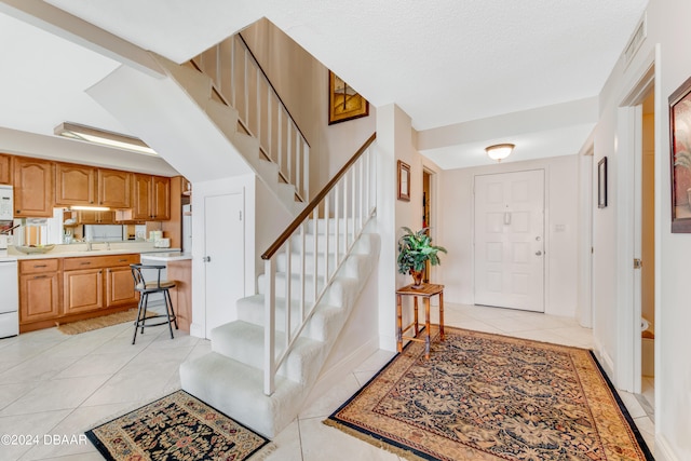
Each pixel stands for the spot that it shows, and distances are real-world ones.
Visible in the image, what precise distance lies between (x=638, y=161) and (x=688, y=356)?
1384 mm

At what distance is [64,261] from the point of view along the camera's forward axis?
153 inches

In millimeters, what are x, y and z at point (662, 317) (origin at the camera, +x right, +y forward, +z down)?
(1531, 1461, 422)

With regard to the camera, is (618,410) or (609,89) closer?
(618,410)

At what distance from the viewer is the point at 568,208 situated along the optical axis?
158 inches

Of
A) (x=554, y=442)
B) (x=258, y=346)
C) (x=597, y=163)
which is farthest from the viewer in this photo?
(x=597, y=163)

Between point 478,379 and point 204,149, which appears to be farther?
point 204,149

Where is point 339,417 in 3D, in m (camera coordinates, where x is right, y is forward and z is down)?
(-0.04, 1.90, 1.18)

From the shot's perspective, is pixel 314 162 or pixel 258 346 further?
pixel 314 162

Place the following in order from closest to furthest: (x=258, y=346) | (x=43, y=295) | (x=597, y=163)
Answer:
(x=258, y=346) → (x=597, y=163) → (x=43, y=295)

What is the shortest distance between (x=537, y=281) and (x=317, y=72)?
4.27 metres

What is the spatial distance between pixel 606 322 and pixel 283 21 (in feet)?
10.8

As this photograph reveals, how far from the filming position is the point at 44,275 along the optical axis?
3738 millimetres

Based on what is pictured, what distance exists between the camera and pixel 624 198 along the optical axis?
2.09 metres

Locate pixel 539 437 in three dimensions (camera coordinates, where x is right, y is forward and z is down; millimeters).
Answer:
(1089, 1699, 1165)

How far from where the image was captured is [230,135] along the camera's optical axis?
2.63 meters

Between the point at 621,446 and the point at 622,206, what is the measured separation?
148 cm

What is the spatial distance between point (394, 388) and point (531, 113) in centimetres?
294

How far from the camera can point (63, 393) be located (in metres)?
2.19

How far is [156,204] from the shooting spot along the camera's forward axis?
17.1ft

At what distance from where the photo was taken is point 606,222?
8.06 ft

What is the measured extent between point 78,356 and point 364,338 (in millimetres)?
2705

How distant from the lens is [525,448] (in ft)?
5.30
